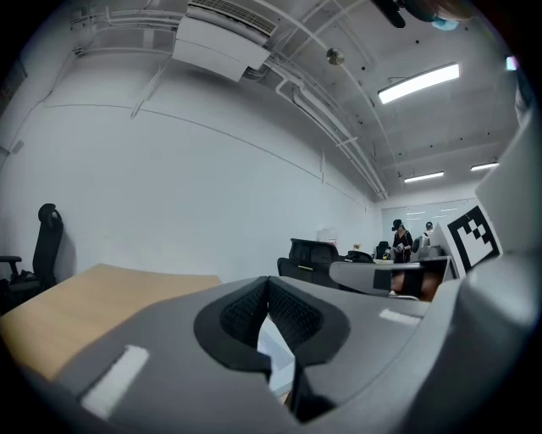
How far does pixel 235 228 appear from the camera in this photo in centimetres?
115.3

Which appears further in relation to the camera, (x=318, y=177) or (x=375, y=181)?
(x=375, y=181)

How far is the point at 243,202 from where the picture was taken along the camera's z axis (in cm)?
121.9

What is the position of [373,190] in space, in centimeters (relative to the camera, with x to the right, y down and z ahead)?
(400.0, -93.7, 407.4)

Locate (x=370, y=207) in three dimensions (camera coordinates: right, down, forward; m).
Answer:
(3.578, -0.261, 3.809)

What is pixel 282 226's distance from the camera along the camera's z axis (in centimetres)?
147.7

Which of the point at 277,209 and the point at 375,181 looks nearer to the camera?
the point at 277,209

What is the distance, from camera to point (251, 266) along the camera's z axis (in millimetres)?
1215

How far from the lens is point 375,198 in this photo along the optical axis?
163.77 inches

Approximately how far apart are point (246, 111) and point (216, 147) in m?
0.69

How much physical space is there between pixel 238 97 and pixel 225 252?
1814 millimetres

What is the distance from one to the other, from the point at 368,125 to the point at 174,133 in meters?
3.82

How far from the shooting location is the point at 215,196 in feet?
3.51

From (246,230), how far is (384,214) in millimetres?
5373

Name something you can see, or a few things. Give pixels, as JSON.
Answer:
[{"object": "tabletop", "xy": [85, 297]}]

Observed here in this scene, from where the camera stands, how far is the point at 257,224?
1289mm

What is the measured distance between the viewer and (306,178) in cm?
181.0

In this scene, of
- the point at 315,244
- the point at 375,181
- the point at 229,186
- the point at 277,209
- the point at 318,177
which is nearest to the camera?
the point at 315,244
